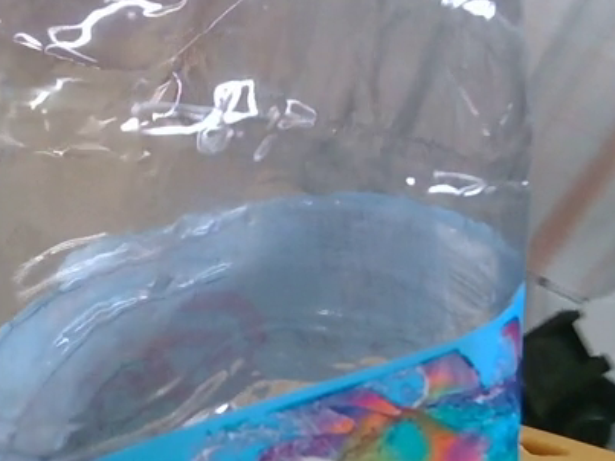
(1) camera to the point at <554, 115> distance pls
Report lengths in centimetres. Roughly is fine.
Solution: 70 centimetres
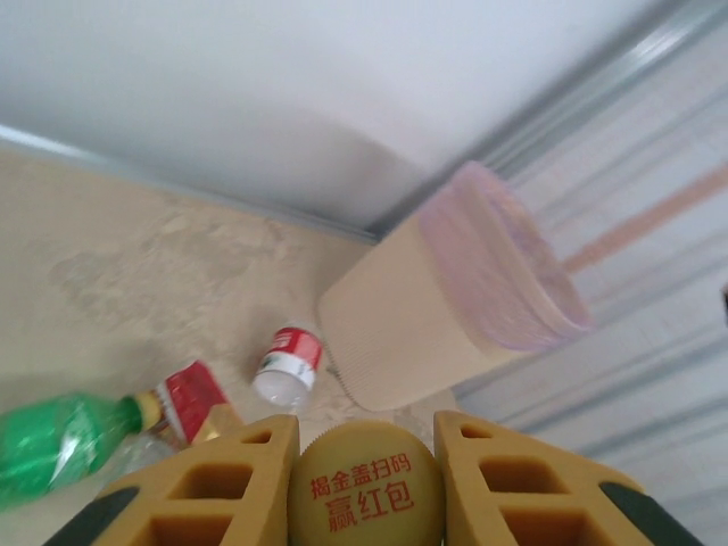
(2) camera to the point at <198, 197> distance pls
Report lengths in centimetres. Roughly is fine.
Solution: 62 centimetres
